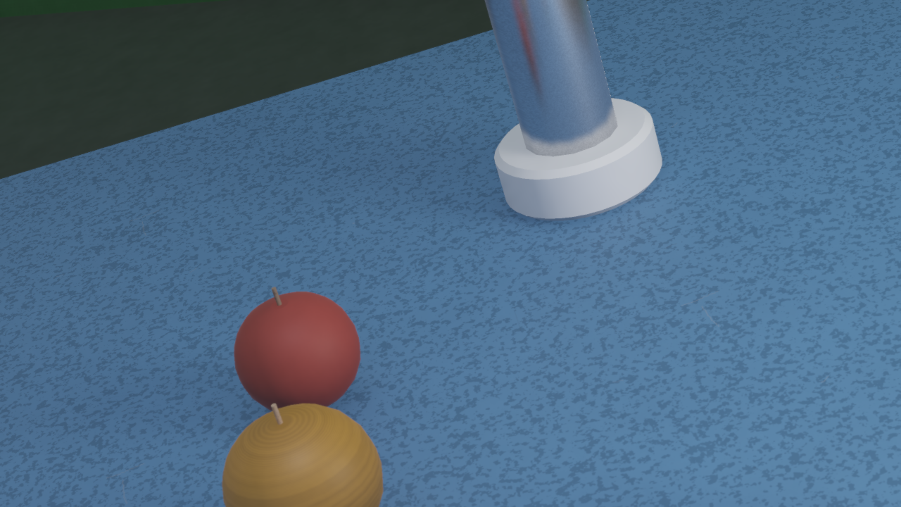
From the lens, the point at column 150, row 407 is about 103.7 centimeters away.
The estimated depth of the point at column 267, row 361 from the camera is 95.0 centimeters.
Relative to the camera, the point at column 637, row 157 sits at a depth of 108.7 centimeters.
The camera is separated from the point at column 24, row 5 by 392.7 centimeters.
